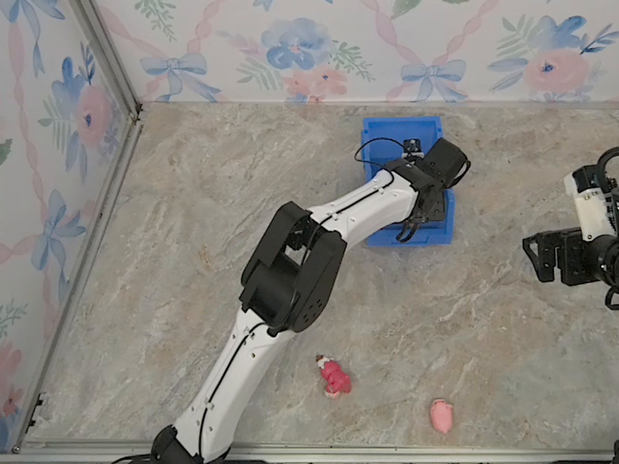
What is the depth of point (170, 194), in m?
1.08
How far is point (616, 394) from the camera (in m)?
0.84
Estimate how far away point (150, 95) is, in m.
1.25
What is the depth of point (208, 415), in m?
0.64
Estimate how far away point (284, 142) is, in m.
1.16
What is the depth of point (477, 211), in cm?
105.5
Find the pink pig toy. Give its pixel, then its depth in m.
(441, 412), 0.808 m
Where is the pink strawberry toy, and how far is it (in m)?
(335, 381), 0.818 m
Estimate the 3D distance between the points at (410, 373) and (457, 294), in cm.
16.2
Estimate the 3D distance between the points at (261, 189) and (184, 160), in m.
0.18
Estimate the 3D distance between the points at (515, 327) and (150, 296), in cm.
63.1
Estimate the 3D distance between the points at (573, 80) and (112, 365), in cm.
107.0
